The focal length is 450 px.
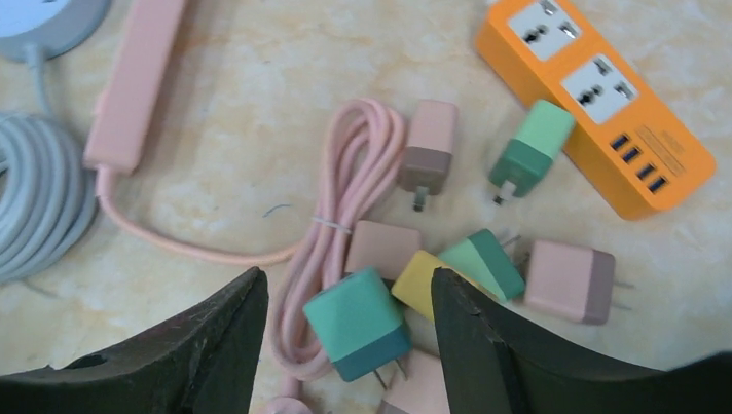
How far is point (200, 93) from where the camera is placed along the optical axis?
1.020 feet

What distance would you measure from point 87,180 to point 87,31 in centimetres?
12.0

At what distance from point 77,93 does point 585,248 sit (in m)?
0.35

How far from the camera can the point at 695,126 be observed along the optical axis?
291 mm

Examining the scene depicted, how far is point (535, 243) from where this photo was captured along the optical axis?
25.2 cm

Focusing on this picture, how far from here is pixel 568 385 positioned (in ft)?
0.17

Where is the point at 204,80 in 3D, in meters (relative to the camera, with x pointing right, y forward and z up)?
(-0.114, 0.314, 0.089)

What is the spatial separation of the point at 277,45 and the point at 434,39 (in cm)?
11.2

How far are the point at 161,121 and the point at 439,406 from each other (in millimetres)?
254

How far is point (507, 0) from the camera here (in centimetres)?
27.5

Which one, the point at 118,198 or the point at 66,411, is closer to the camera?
the point at 66,411

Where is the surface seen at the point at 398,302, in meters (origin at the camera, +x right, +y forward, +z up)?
(0.017, 0.229, -0.049)

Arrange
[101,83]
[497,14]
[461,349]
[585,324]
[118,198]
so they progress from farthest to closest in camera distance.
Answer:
[101,83] > [118,198] > [497,14] > [585,324] > [461,349]

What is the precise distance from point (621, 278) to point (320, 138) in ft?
0.68

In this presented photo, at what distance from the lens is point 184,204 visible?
0.29 meters

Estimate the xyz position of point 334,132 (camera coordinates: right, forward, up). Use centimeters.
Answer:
(-2.0, 28.4, 4.8)

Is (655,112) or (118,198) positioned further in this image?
(118,198)

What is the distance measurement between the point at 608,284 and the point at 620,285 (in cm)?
3.2

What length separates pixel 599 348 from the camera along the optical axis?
0.846ft

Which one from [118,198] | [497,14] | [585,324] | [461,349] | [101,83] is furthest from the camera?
[101,83]

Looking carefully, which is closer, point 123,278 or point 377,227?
point 377,227

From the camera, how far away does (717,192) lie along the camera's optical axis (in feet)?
0.92

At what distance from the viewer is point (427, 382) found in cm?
23.0
